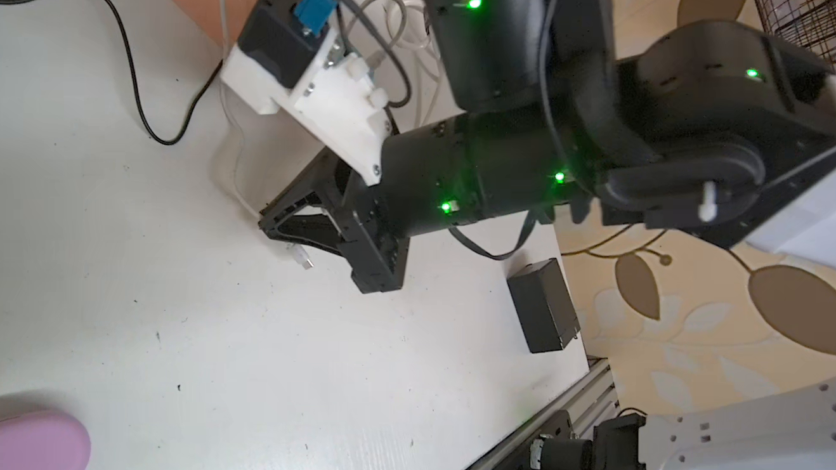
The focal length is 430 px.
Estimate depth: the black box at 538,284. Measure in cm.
Looks like 53.6 cm.

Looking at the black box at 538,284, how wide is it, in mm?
Around 73 mm across.

